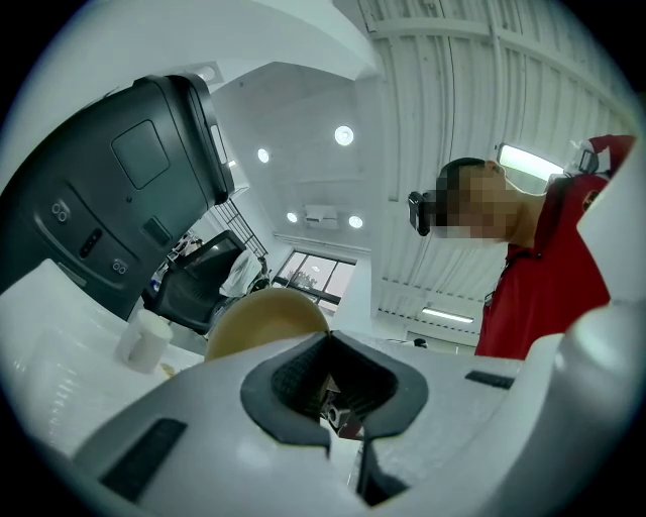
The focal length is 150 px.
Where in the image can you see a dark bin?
[110,201]

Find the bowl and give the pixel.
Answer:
(265, 315)

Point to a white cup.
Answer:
(147, 339)

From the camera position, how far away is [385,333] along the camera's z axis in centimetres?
327.4
